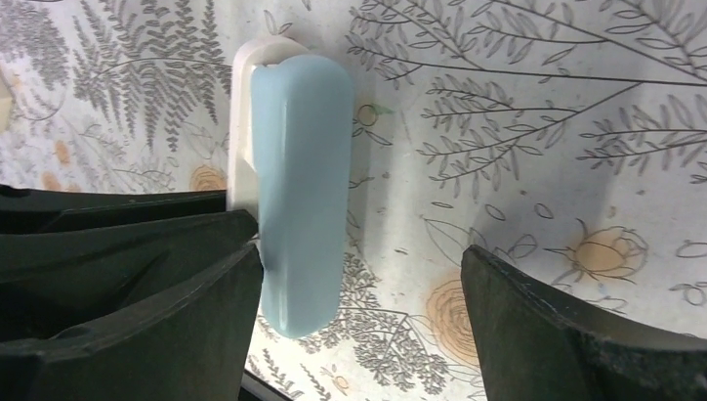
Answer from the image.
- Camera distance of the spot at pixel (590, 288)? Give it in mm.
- about 130 millimeters
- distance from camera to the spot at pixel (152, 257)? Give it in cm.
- about 15.6 centimeters
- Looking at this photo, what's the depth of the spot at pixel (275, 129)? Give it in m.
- about 0.129 meters
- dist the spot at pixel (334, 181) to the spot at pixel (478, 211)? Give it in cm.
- about 5.0 centimeters
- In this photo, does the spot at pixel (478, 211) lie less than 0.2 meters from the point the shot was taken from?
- yep
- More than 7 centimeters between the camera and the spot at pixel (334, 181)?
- yep
